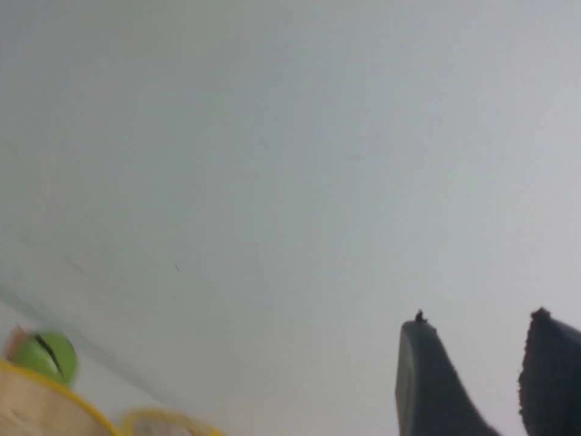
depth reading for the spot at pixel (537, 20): 738 millimeters
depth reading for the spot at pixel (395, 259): 785 millimeters
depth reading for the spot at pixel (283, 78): 815 millimeters
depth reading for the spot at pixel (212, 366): 833 millimeters
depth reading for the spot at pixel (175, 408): 822 millimeters
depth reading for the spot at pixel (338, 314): 801 millimeters
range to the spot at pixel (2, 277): 917 millimeters
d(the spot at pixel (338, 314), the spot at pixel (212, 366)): 210 millimeters
